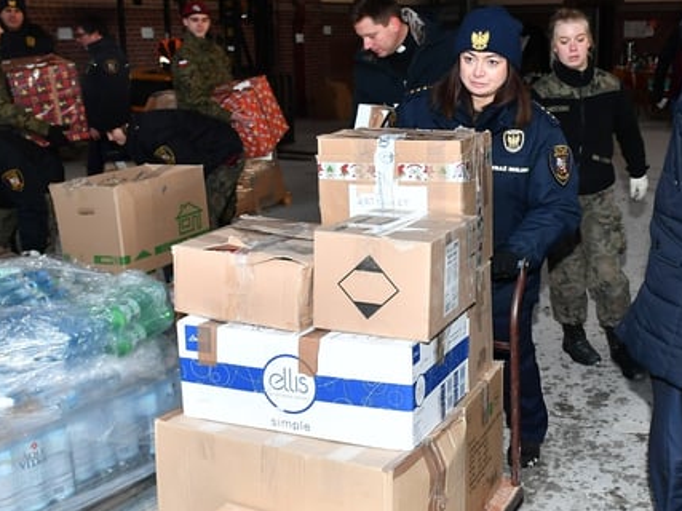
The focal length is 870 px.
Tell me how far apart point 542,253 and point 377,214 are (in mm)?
704

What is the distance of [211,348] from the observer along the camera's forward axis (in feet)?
6.81

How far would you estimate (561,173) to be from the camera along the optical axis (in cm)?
270

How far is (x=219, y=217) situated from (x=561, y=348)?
239 cm

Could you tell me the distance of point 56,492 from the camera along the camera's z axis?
8.75 feet

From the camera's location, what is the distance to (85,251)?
4189 millimetres

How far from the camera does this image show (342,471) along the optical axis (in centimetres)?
189

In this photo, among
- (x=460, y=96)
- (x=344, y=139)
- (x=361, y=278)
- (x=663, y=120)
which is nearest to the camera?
(x=361, y=278)

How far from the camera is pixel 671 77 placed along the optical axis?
36.5ft

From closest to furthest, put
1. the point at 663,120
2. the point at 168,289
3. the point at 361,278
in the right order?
the point at 361,278
the point at 168,289
the point at 663,120

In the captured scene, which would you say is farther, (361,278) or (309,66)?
(309,66)

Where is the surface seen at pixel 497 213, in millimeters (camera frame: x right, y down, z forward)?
(504, -136, 2752)

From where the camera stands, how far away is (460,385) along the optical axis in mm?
2197

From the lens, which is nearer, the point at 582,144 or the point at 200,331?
the point at 200,331

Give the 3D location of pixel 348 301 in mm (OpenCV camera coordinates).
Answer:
(21, 99, 1921)

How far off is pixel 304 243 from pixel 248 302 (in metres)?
0.23

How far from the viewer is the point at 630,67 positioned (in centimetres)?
1534

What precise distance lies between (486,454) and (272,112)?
4101mm

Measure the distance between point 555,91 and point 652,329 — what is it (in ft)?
6.50

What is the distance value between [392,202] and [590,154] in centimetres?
184

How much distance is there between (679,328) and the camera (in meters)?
1.94

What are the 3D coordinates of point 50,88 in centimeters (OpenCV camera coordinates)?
(-166, -97, 526)

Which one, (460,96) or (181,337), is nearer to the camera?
(181,337)
